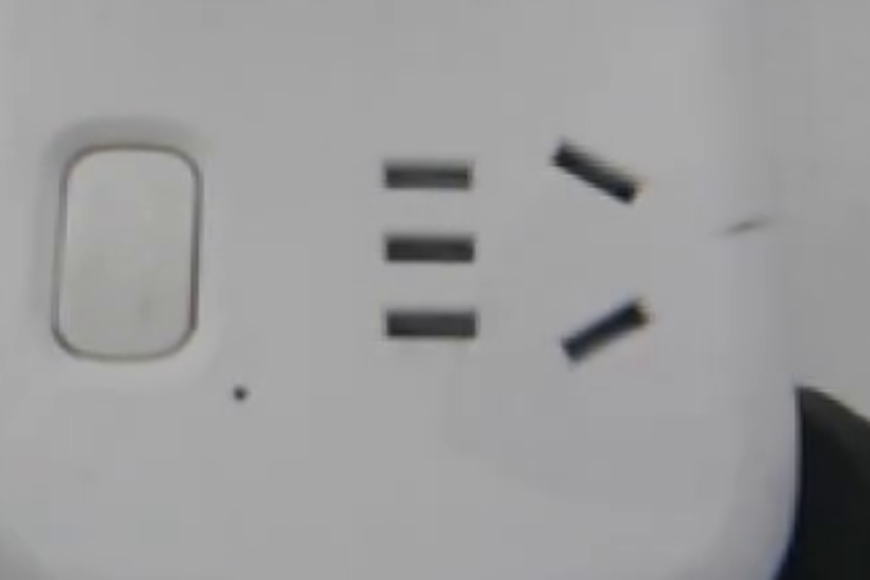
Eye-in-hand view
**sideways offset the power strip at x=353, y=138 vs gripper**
It comes to 0.1 centimeters left.

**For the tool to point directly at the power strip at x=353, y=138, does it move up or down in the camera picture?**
Up, in its own frame.

